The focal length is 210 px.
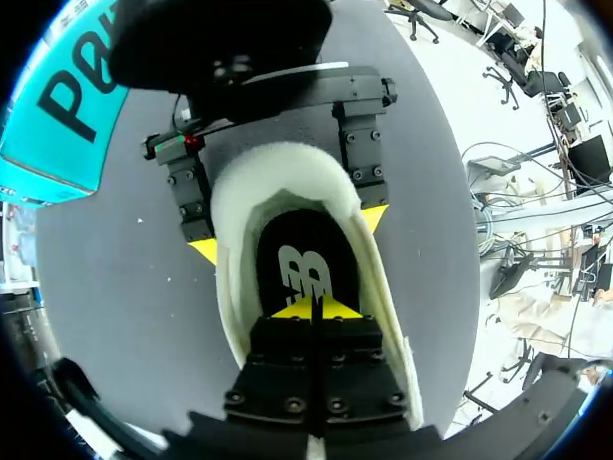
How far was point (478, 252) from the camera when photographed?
188 mm

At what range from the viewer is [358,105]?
86 mm

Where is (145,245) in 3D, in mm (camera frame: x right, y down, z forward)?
(-147, 16, 151)

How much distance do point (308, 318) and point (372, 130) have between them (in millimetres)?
98

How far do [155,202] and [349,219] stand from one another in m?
0.172

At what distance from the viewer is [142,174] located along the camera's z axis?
154 mm

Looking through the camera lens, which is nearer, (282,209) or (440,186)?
(282,209)

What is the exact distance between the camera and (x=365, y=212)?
11.4 centimetres

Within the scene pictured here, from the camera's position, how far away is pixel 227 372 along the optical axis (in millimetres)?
151

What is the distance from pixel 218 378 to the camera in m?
0.149

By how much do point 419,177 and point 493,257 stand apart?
975 mm

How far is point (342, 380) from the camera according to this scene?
0.184ft

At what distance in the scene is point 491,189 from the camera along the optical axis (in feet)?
2.216

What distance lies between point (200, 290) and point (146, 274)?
5.9 cm

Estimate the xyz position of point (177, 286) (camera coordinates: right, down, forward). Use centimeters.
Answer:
(-11.1, 4.9, 15.2)

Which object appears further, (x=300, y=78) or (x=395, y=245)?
(x=395, y=245)

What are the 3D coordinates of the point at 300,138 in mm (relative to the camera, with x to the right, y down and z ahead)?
(-6, -80, 172)

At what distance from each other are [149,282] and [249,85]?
0.586ft

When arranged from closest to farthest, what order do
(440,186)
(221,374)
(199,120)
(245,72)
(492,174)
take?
(245,72) < (199,120) < (221,374) < (440,186) < (492,174)

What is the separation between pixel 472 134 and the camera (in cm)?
86.8

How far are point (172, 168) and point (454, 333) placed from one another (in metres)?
0.304

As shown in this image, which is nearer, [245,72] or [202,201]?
[245,72]

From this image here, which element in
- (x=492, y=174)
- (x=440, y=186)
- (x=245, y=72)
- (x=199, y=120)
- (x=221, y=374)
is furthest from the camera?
(x=492, y=174)
